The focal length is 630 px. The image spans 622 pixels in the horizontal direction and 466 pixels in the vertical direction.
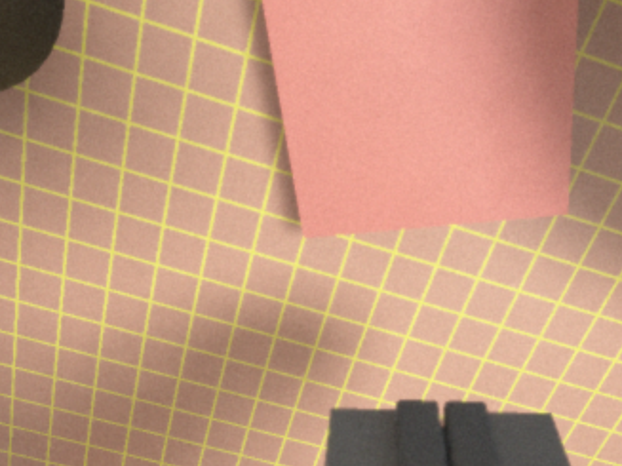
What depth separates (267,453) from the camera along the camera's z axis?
6.45 inches

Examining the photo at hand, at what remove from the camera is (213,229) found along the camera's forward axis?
14.0 cm

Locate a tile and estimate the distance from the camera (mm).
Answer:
(427, 65), 113 mm

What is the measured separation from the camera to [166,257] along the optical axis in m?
0.14

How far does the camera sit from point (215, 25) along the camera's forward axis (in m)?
0.12

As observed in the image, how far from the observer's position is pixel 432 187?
121mm

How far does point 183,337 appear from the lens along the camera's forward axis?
15.2 centimetres

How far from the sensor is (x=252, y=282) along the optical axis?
0.14 meters

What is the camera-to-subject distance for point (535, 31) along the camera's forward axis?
0.11 meters
